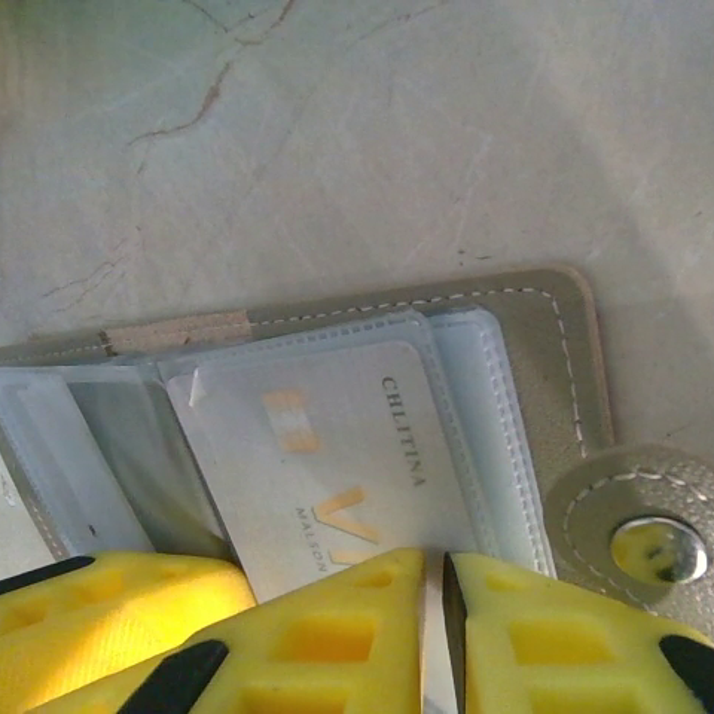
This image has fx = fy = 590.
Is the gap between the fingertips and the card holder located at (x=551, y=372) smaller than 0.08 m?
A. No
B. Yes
B

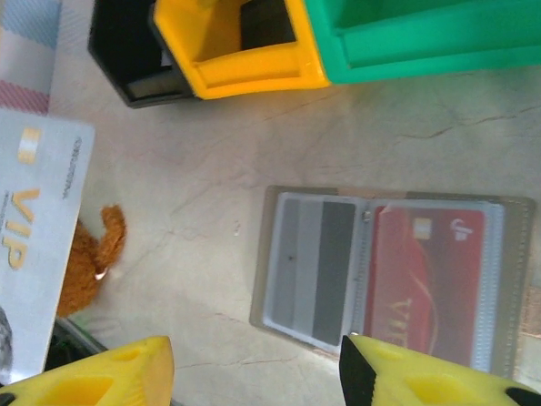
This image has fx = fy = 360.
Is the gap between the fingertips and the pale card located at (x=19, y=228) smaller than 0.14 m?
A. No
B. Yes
B

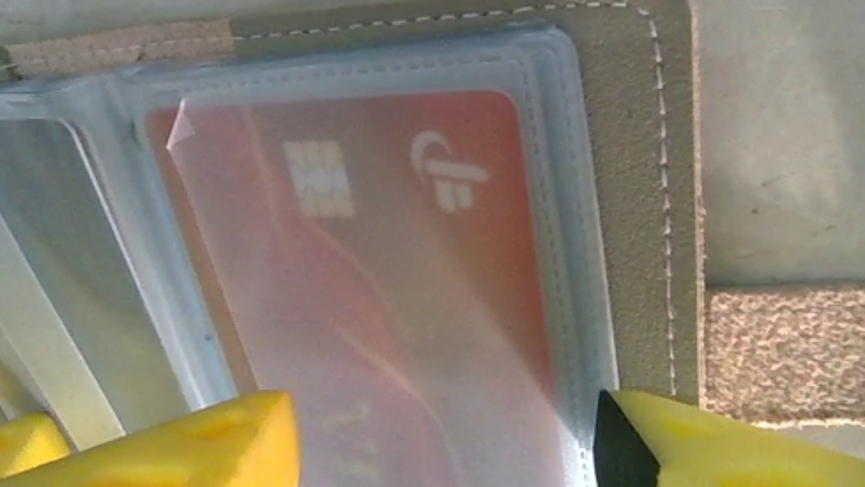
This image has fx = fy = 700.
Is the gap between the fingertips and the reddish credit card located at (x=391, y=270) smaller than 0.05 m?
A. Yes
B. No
A

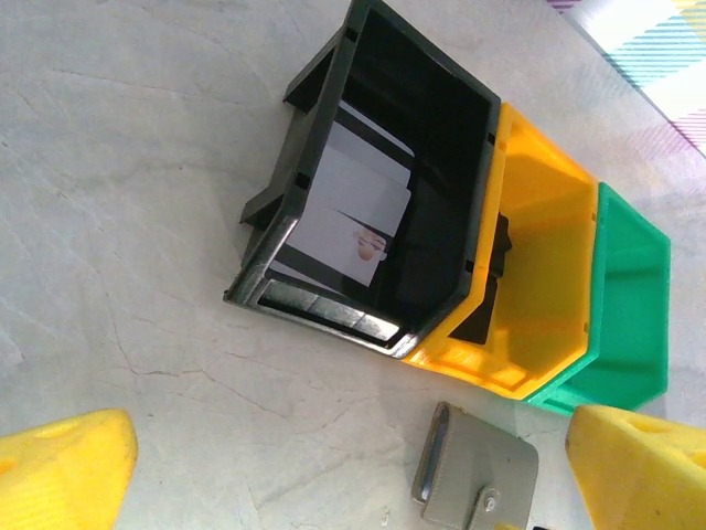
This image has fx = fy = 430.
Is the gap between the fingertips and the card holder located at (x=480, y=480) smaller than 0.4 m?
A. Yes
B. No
A

